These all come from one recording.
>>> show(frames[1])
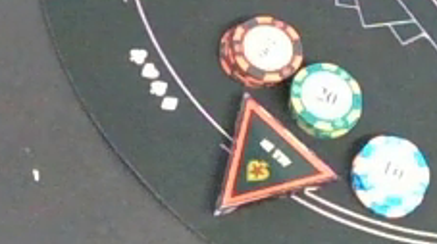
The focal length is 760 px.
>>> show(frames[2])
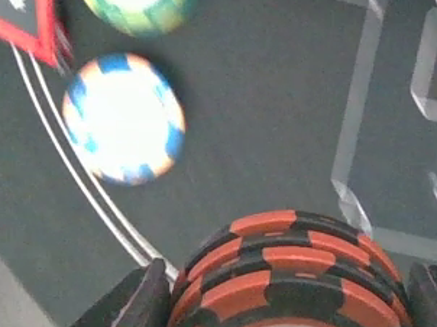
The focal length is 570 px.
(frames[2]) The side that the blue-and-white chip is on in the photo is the left.
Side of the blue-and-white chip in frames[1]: right.
